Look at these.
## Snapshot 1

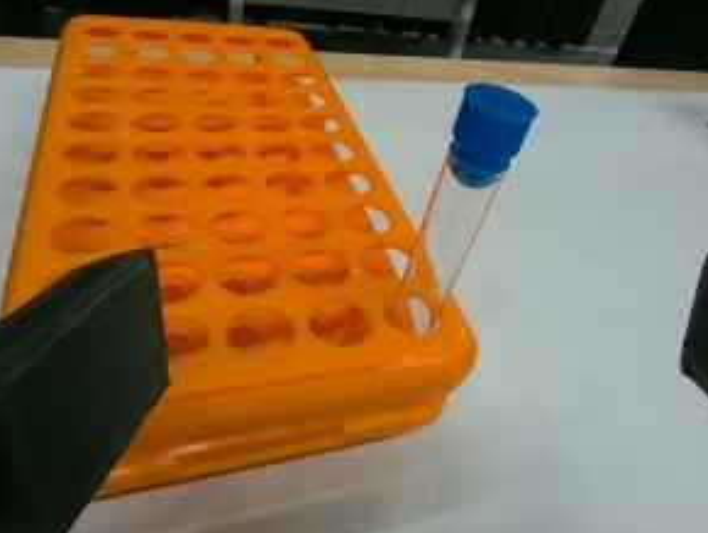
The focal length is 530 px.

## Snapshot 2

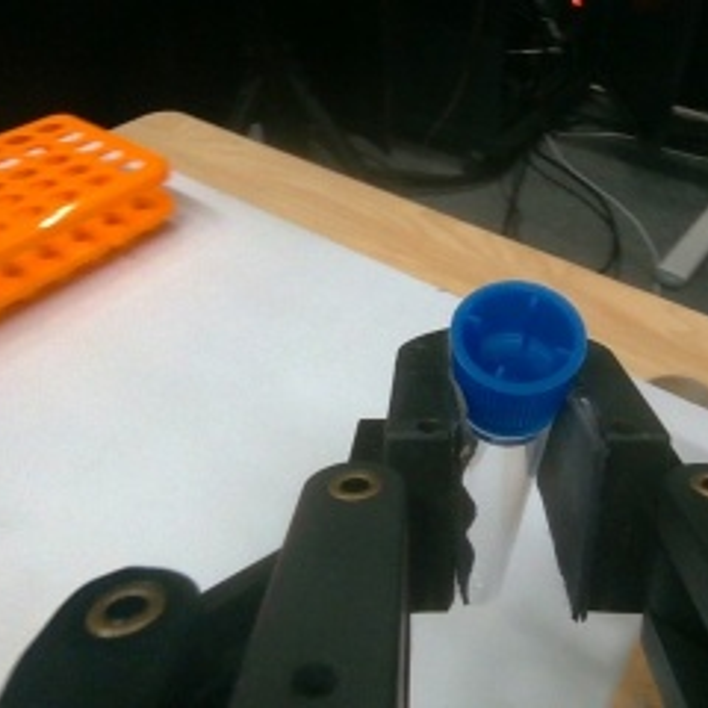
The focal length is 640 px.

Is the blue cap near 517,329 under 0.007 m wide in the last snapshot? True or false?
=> False
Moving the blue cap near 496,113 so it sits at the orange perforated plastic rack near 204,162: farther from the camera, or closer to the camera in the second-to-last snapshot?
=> farther
